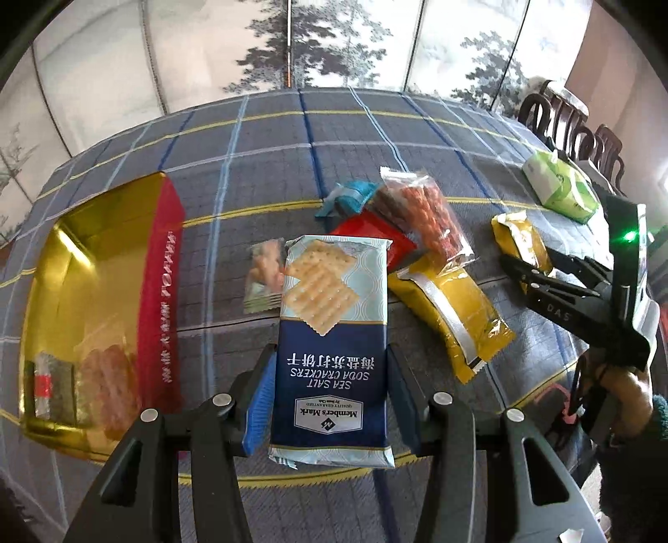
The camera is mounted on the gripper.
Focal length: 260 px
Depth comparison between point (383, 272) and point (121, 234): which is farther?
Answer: point (121, 234)
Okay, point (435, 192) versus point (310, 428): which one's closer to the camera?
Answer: point (310, 428)
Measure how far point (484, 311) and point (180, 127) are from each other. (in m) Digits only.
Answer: 0.491
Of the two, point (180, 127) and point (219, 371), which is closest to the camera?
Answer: point (219, 371)
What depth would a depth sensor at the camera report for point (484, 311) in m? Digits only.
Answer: 0.171
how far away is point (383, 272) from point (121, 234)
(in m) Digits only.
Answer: 0.265
